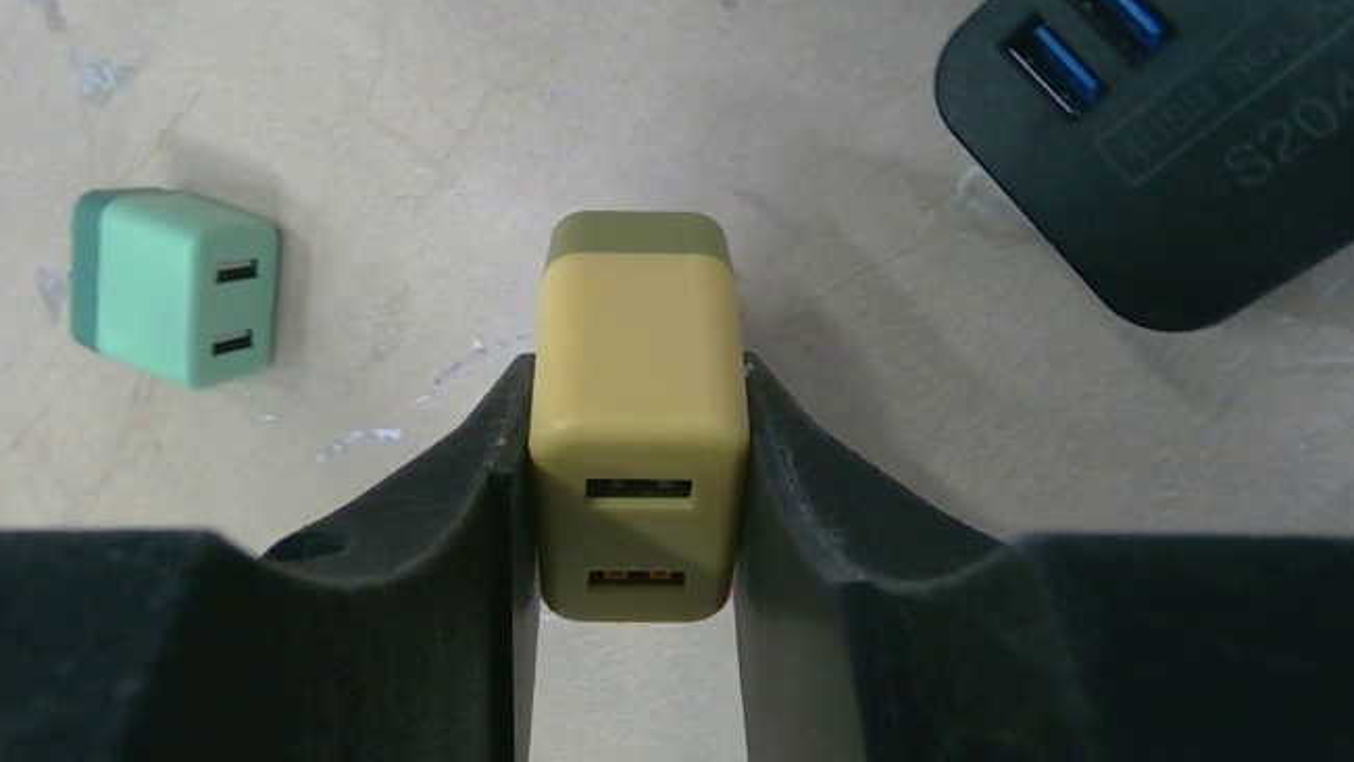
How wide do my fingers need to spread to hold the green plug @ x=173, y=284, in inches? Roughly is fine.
Looks like 2 in.

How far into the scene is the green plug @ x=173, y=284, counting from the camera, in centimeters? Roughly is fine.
Roughly 21 cm from the viewpoint.

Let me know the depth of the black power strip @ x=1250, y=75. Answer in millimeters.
99 mm.

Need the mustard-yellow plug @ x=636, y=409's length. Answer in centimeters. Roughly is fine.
Estimated 6 cm.

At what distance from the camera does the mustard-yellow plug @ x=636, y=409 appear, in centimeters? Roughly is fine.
Depth: 11 cm.

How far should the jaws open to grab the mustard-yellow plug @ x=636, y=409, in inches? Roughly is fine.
My estimate is 1 in.

